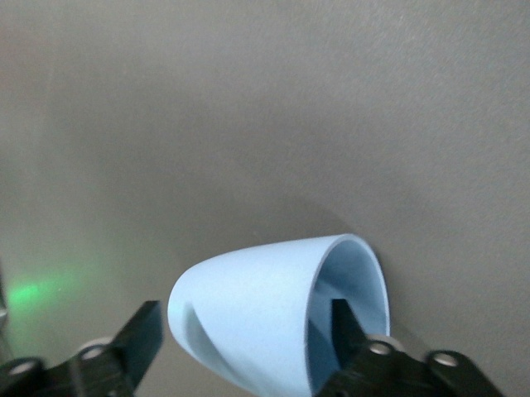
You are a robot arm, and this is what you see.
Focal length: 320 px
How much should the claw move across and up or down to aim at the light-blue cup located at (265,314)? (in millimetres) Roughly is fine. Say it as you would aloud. ten millimetres to the right and twenty-two millimetres up
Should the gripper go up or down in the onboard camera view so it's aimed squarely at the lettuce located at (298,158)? not in frame
